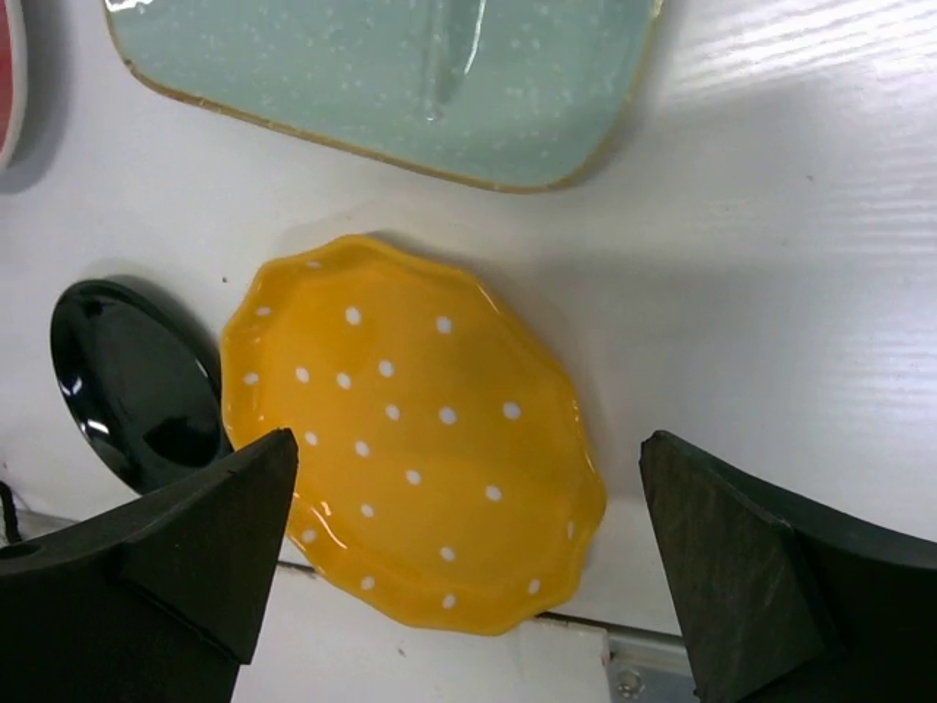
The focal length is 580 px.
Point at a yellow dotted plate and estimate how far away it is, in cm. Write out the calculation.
Pixel: (450, 497)
Opposite edges: (305, 254), (526, 616)
Span in pixels = sqrt((526 - 305)^2 + (616 - 254)^2) = 424 px
Actual span ≈ 18.2 cm
Distance = focal length * actual span / span in pixels = 580 * 18.2 / 424 = 24.9 cm
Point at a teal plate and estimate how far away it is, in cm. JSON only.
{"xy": [502, 94], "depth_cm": 18.3}
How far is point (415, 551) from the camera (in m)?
0.29
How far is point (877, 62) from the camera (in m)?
0.15
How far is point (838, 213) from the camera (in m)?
0.17
